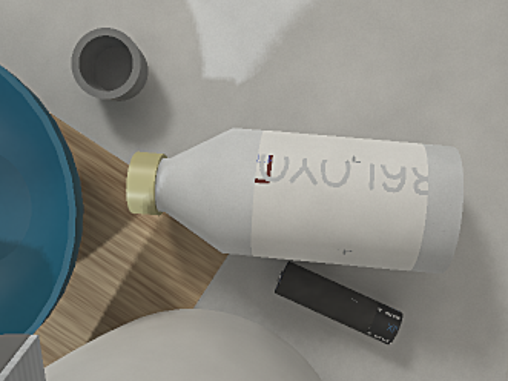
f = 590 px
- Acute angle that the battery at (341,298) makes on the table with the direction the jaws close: 26°
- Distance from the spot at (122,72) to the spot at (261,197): 11.7cm
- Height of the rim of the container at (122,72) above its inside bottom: 1.8cm
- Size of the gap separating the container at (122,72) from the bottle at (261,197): 3.2cm
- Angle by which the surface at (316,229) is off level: 25°
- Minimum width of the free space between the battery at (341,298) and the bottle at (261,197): 0.9cm
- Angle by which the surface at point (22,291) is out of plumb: 46°
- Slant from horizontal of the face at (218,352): 87°
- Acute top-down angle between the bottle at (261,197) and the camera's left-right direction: 5°
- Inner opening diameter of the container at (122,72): 2.8cm
